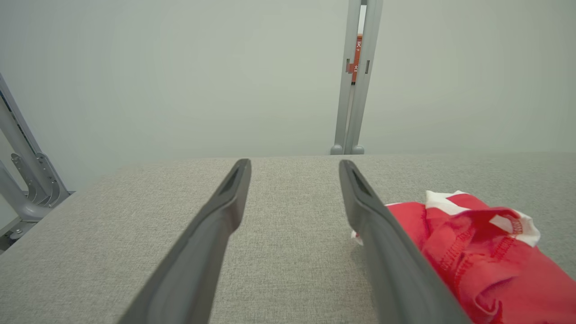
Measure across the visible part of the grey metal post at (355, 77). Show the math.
Real span ≈ 8.2 cm
Opposite edges: (341, 75), (370, 79)
Span in pixels = √((370 - 341)² + (79 - 75)²) = 29 px
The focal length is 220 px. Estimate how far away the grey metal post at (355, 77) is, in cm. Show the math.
Distance = focal length · real span / span in pixels = 220 · 8.2 / 29 = 62.2 cm
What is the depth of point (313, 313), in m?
0.172
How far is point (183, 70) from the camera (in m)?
0.588
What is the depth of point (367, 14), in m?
0.538
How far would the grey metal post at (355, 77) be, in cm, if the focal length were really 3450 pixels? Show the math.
Distance = focal length · real span / span in pixels = 3450 · 8.2 / 29 = 975.5 cm
